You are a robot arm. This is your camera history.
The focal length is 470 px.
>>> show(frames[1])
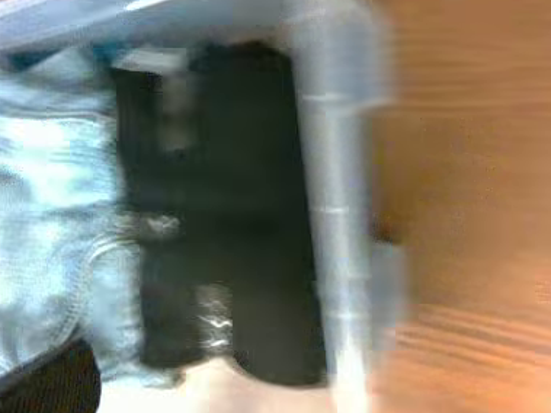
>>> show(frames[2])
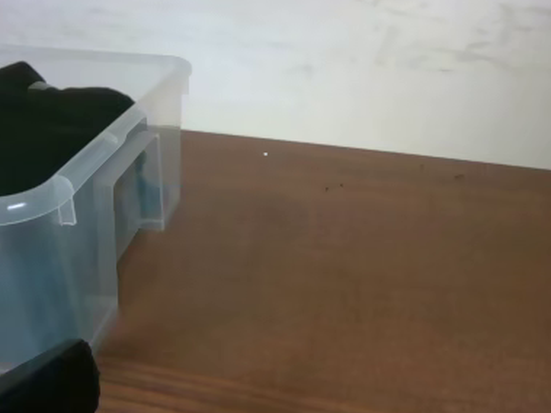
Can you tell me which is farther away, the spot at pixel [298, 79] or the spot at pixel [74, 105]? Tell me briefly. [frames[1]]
The spot at pixel [74, 105].
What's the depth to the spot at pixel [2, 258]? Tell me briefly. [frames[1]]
It's 0.412 metres away.
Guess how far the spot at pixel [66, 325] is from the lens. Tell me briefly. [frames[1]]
It's about 0.371 metres away.
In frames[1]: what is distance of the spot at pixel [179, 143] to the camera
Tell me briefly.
Close to 0.260 metres.
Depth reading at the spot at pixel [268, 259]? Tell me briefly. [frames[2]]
That's 0.415 metres.
